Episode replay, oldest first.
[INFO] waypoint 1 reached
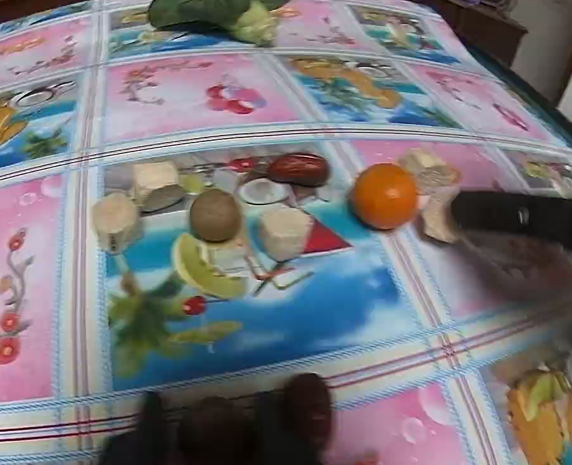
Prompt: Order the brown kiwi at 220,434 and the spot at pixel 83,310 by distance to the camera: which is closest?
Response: the brown kiwi at 220,434

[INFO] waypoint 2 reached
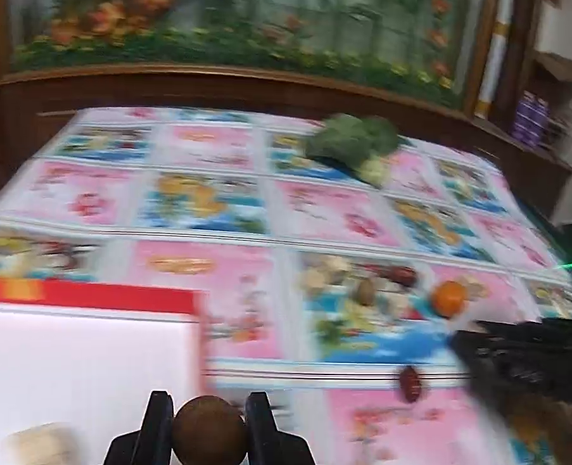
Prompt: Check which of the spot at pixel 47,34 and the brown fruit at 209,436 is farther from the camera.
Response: the spot at pixel 47,34

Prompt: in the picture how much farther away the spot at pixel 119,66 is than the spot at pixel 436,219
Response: 66.7 cm

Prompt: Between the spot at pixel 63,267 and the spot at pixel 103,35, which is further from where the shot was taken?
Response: the spot at pixel 103,35

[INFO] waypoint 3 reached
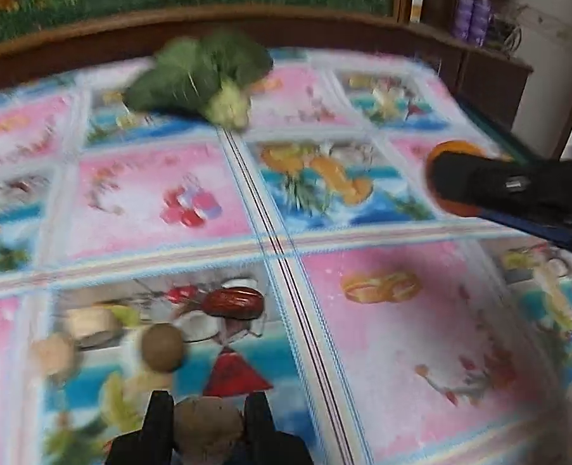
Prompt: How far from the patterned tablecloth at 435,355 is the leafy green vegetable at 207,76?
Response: 28.8 cm

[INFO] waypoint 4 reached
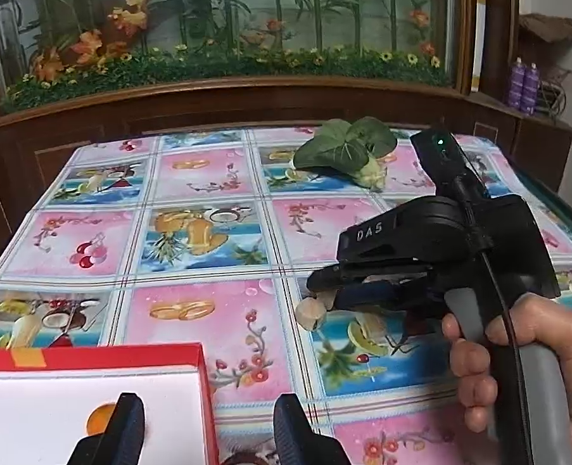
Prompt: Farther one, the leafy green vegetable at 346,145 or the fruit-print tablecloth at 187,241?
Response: the leafy green vegetable

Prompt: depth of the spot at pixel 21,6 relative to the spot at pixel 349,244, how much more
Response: 73.6 cm

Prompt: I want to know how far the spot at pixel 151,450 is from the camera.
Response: 19.6 cm

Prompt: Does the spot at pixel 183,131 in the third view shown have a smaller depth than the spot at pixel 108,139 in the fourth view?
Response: yes

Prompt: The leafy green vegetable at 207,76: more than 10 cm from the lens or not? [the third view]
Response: yes

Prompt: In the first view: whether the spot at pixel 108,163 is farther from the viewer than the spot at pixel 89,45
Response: no

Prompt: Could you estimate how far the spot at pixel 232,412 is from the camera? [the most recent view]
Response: 23.2 cm

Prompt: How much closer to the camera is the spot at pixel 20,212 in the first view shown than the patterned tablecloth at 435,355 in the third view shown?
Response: 2.9 cm

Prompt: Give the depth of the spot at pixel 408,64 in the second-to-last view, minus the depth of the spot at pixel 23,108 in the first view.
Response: 28.8 cm

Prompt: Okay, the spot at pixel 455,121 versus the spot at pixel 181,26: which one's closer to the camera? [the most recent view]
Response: the spot at pixel 181,26

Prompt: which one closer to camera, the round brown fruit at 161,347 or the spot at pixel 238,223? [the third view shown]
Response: the round brown fruit at 161,347

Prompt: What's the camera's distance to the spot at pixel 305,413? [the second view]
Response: 22.0 cm

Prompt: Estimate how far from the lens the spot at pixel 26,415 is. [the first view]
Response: 10.3 cm

